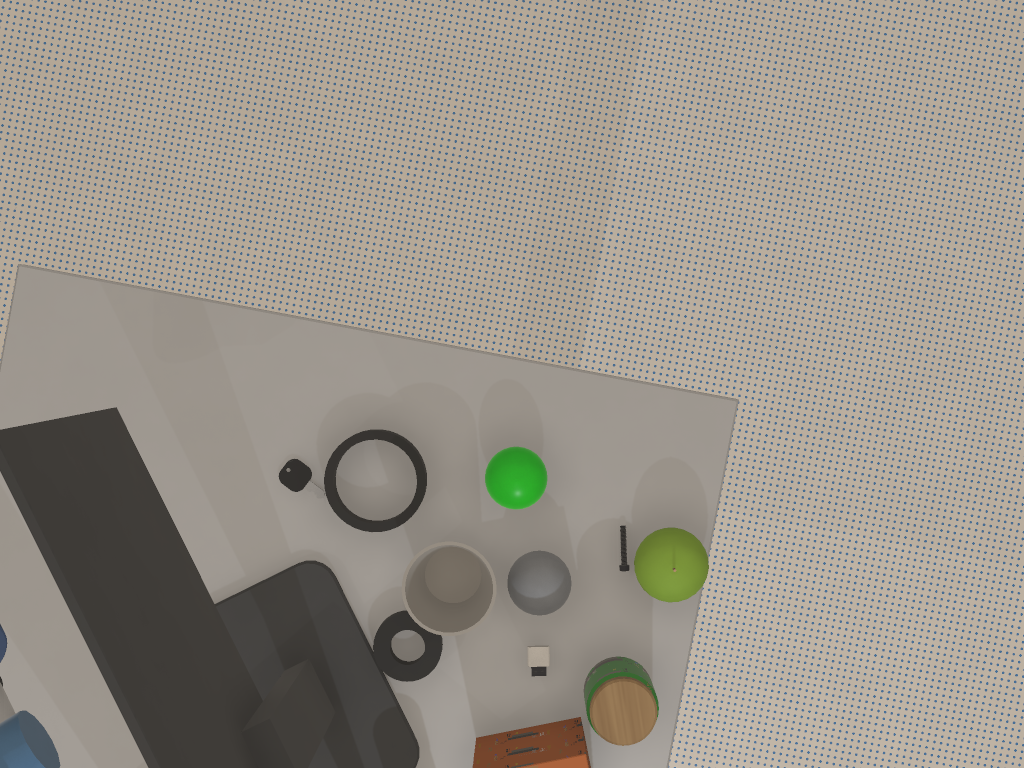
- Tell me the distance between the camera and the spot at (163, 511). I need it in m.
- Approx. 1.61 metres.
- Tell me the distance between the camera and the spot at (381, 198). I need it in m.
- Approx. 2.60 metres.
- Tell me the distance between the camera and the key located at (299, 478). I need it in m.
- Approx. 1.77 metres.
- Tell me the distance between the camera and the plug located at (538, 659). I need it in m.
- Approx. 1.77 metres.
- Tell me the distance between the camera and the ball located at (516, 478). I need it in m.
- Approx. 1.71 metres.
